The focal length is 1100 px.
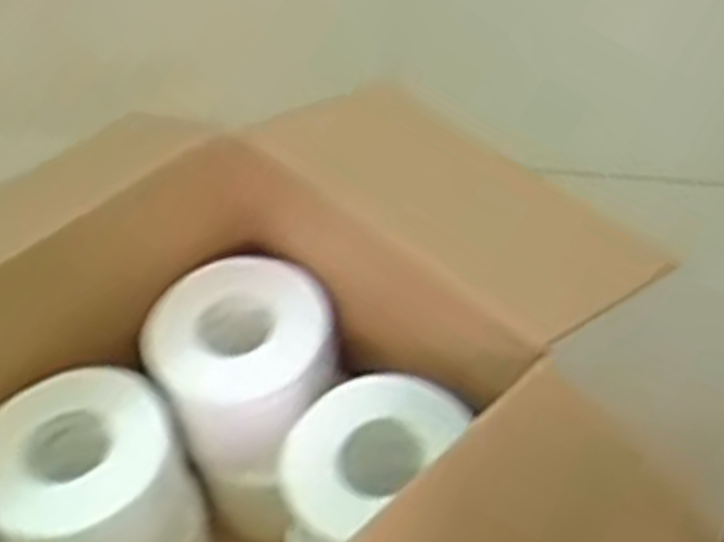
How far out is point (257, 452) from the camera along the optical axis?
800mm

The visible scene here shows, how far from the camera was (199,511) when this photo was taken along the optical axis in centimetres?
83.0

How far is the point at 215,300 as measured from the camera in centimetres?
80.5

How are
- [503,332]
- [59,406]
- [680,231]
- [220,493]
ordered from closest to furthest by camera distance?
1. [503,332]
2. [59,406]
3. [220,493]
4. [680,231]

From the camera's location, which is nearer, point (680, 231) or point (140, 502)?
point (140, 502)

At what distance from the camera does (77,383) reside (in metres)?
0.77

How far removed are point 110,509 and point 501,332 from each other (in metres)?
0.28

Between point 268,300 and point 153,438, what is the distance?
12.7cm

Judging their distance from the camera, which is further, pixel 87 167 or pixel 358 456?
pixel 87 167

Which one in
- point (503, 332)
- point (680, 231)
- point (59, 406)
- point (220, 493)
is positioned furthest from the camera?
point (680, 231)

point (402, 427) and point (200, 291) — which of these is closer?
point (402, 427)

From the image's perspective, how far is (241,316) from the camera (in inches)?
31.33

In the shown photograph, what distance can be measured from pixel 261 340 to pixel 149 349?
0.08 metres

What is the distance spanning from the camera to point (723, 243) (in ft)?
3.73

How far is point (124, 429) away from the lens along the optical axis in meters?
0.76

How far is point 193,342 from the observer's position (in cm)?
78.8

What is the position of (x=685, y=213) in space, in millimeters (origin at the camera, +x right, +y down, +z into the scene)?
(334, -59, 1122)

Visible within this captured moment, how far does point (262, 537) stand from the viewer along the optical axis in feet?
2.83

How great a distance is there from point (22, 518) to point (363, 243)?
28.0 cm

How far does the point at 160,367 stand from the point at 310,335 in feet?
0.35

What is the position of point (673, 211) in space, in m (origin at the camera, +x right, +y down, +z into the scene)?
(0.320, -0.061, 1.117)

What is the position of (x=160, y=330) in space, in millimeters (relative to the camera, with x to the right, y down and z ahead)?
(-144, 42, 793)

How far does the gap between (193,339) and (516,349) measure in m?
0.24
